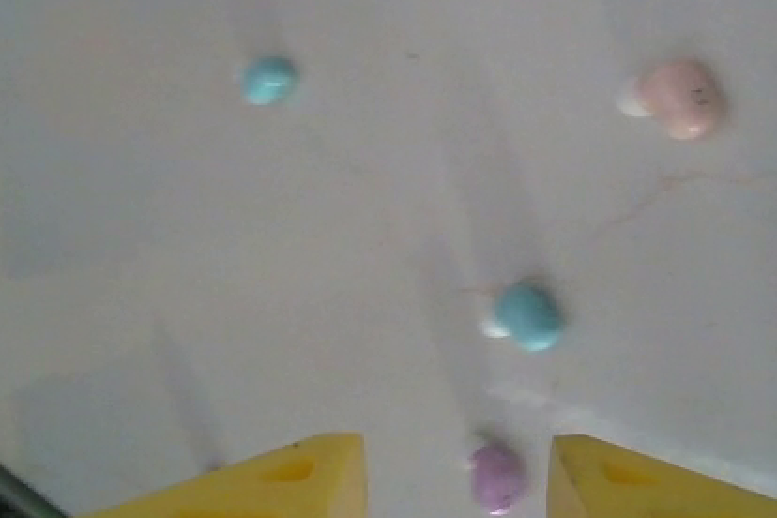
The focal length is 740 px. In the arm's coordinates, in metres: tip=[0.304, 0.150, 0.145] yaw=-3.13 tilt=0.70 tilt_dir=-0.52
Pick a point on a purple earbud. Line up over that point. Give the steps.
Purple earbud: pixel (496, 475)
Going straight down, the gripper lands at: (740, 280)
Error right in the picture ≈ -0.074 m
Error up in the picture ≈ -0.078 m
Picture right, in the arm's axes = (cos(yaw), sin(yaw)) = (cos(-3.13), sin(-3.13)) = (-1.000, -0.012)
Picture up, in the arm's axes = (-sin(yaw), cos(yaw)) = (0.012, -1.000)
Move = error right × picture right + error up × picture up = -0.074 × (-1.000, -0.012) + (-0.078) × (0.012, -1.000) = (0.073, 0.079) m
Target = tip + move = (0.304, 0.150) + (0.073, 0.079) = (0.377, 0.229) m
Length of the move = √(0.073² + 0.079²) = 0.108 m
Lined up already (within 0.02 m)? 0.108 ≥ 0.02, so no
